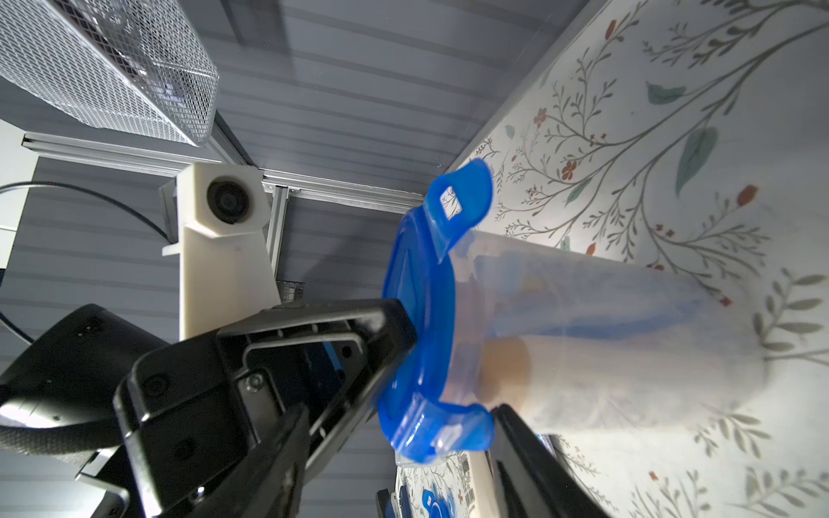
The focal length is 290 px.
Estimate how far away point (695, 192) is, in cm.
14.6
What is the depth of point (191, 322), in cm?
13.0
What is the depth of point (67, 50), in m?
0.206
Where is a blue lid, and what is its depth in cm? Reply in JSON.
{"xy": [421, 418], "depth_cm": 8.3}
